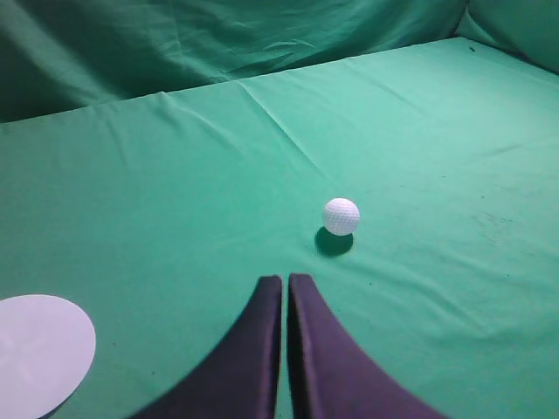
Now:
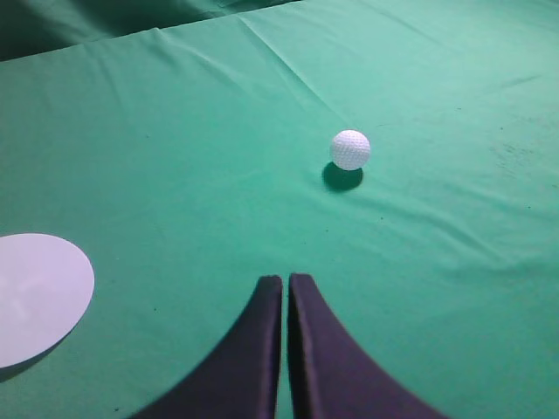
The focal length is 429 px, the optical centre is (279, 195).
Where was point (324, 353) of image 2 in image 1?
on the gripper
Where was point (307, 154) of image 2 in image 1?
[301, 218]
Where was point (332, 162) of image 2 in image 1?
[324, 227]
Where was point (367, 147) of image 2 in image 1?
[356, 214]
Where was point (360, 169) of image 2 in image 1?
[350, 235]
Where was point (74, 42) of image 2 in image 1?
[84, 104]
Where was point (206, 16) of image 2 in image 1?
[209, 81]
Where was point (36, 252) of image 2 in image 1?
[41, 314]
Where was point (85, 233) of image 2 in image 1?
[88, 294]
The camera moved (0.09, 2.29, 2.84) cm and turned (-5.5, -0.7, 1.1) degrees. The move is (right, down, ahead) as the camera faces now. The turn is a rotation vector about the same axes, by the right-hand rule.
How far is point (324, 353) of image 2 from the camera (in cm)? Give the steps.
In image 1: it moves with the camera, so can't triangulate
Depth by eye: about 7.9 cm
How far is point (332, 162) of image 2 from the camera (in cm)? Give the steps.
In image 1: (324, 227)
Lens distortion: small
With the camera's turn undone = (324, 227) rotated by (5.5, 0.7, -1.1) degrees = (329, 185)
Shift in y = 185 - 162 = 23 px
Pixels from centre = 185 - 195 = -10 px
Depth = (focal length * move down - pixels from centre * move ahead) / shift = (429 * 2.29 - (-10) * 2.84) / 23 = (982.41 - (-28.4)) / 23 = 1010.81 / 23 = 43.9 cm
